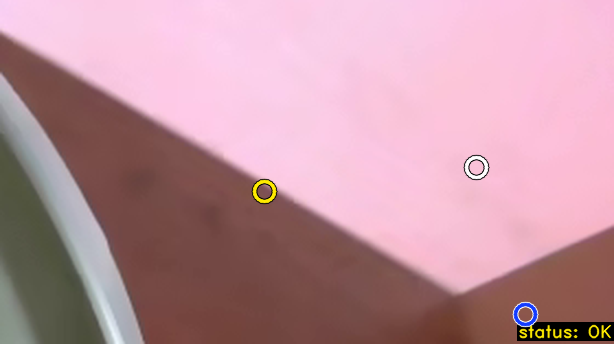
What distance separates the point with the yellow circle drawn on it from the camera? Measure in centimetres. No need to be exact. 73 centimetres
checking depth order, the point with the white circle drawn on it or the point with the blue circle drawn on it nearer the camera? the point with the white circle drawn on it
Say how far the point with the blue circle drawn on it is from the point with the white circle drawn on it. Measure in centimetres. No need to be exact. 24 centimetres
